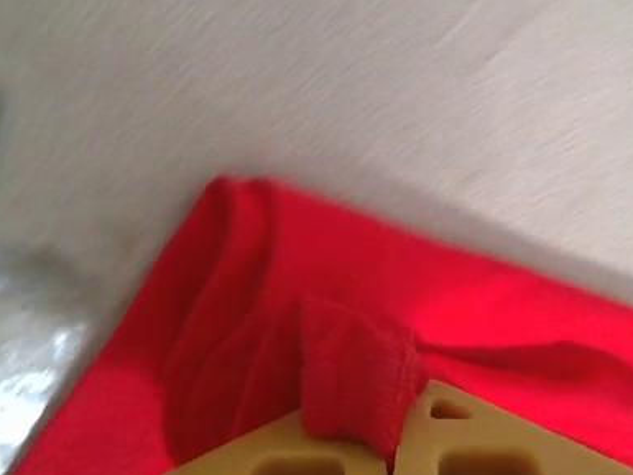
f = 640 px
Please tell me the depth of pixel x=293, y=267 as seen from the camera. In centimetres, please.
9.9 cm or so.
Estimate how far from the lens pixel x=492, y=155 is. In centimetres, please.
Looks like 11.3 cm.
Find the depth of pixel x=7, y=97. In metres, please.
Around 0.080 m.
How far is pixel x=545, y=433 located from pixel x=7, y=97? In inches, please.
Best guess: 3.0 in.
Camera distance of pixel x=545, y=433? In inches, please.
Around 2.9 in.
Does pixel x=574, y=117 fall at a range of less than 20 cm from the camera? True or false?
true
